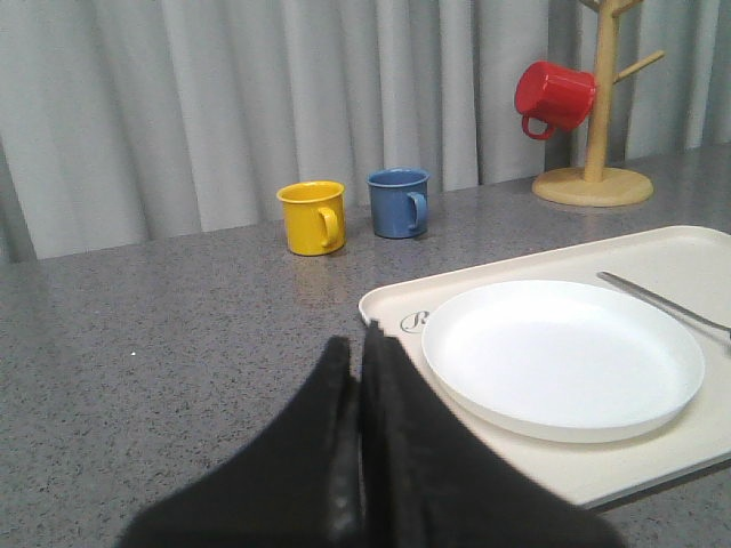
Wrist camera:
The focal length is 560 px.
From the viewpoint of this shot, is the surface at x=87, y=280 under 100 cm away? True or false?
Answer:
true
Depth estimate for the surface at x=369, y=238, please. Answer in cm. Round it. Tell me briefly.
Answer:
In this image, the depth of the surface at x=369, y=238 is roughly 68 cm.
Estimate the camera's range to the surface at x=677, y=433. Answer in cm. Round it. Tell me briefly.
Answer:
The estimated depth of the surface at x=677, y=433 from the camera is 33 cm.
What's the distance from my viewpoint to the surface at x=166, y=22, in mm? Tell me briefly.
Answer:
The distance between the lens and the surface at x=166, y=22 is 646 mm.
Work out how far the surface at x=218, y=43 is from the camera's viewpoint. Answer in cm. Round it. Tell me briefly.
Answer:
In this image, the depth of the surface at x=218, y=43 is roughly 67 cm.
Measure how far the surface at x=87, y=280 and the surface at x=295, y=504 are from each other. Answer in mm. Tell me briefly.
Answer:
As the crow flies, the surface at x=87, y=280 to the surface at x=295, y=504 is 639 mm.
